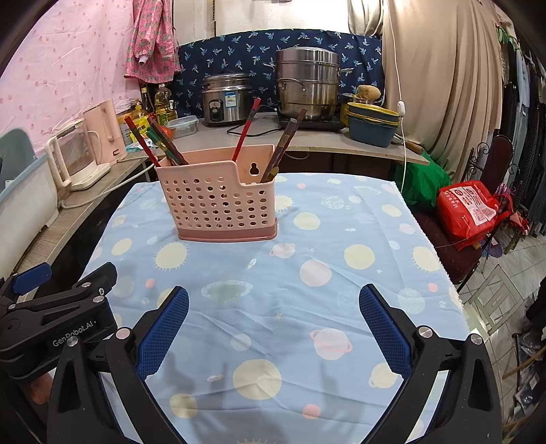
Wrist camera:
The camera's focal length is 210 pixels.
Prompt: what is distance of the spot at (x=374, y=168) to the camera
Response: Measured from the camera, the spot at (x=374, y=168) is 80.3 centimetres away.

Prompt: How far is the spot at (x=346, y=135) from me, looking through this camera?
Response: Relative to the camera, the spot at (x=346, y=135) sits at a depth of 78.9 centimetres.

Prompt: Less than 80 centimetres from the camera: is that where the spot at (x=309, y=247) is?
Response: yes

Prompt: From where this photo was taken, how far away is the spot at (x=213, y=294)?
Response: In this image, the depth of the spot at (x=213, y=294) is roughly 28.1 centimetres.

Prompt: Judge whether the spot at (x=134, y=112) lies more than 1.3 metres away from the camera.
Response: no

